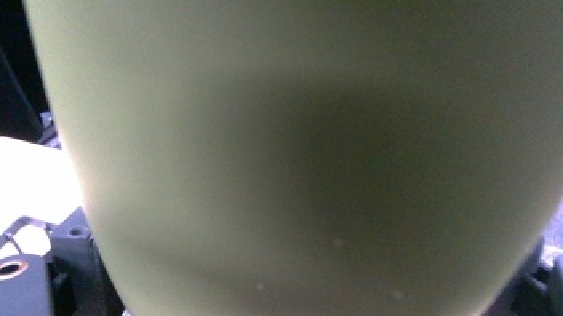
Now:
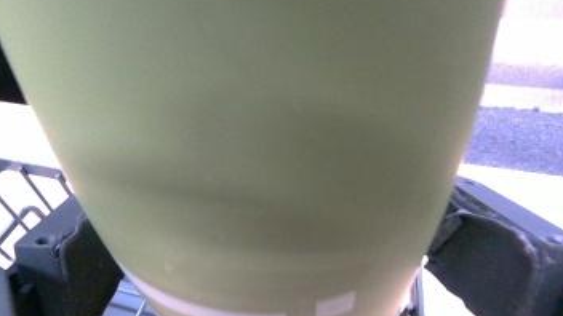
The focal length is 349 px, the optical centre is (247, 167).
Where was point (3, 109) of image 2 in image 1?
[10, 145]
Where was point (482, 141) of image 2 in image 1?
hidden
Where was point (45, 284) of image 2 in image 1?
on the gripper
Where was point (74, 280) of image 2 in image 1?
on the gripper
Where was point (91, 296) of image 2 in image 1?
on the gripper
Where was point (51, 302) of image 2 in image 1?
on the gripper
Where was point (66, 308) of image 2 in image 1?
on the gripper
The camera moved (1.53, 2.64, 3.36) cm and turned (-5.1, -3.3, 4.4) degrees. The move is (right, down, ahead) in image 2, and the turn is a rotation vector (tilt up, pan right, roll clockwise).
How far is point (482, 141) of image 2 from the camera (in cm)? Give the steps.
In image 1: hidden, so can't triangulate
Depth ≈ 125.3 cm
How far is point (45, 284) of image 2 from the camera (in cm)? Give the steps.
In image 1: it moves with the camera, so can't triangulate
Depth ≈ 6.7 cm
